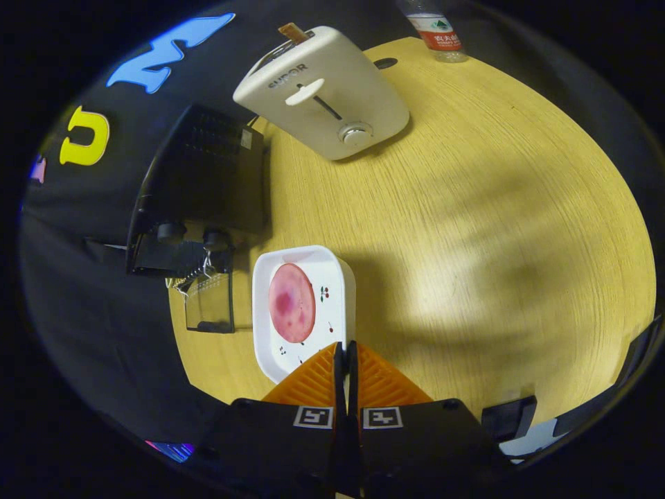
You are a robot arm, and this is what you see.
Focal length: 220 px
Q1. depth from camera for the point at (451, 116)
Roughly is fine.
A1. It's roughly 0.19 m from the lens.

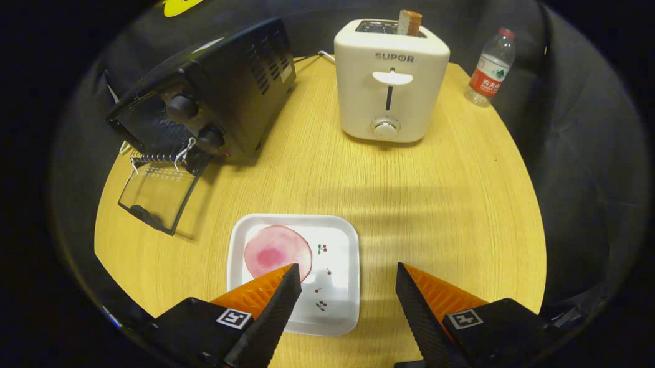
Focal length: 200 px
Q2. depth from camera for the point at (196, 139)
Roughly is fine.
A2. It's roughly 0.21 m from the lens.

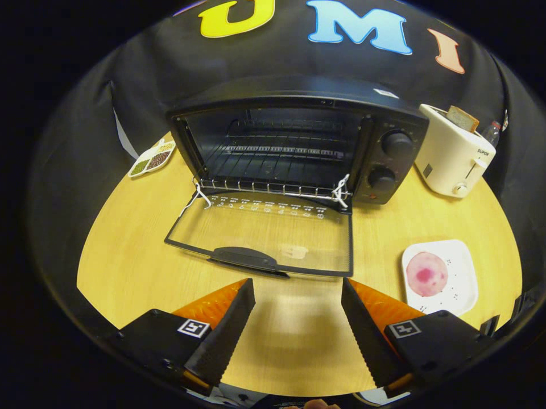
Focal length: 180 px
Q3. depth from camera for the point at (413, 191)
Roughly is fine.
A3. It's roughly 0.29 m from the lens.

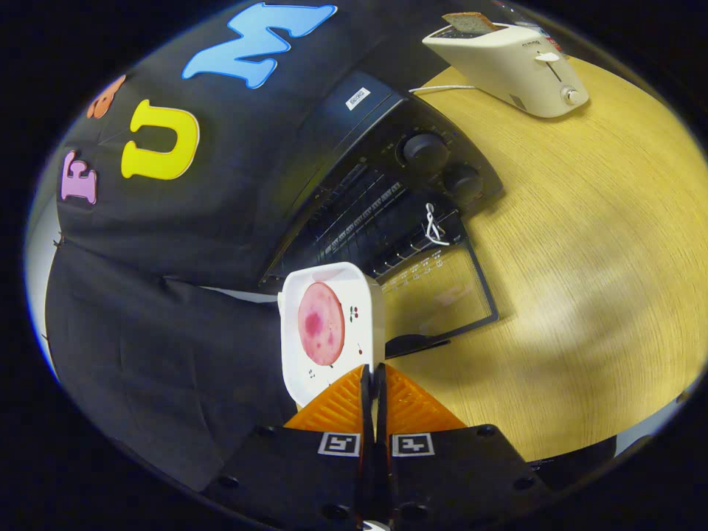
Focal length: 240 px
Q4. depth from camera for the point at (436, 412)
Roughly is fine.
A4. It's roughly 0.08 m from the lens.

